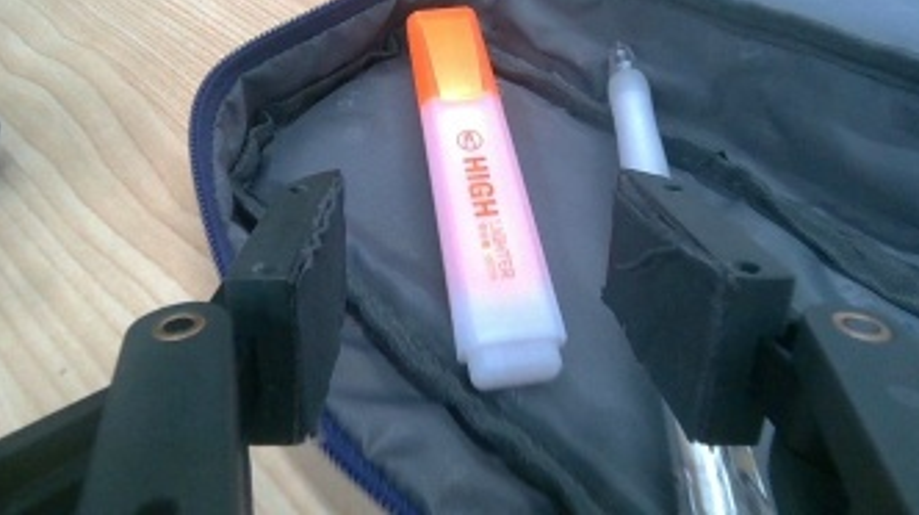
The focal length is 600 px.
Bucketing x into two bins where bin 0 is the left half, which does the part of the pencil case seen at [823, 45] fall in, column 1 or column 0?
column 1
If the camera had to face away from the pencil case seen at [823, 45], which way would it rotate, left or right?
left
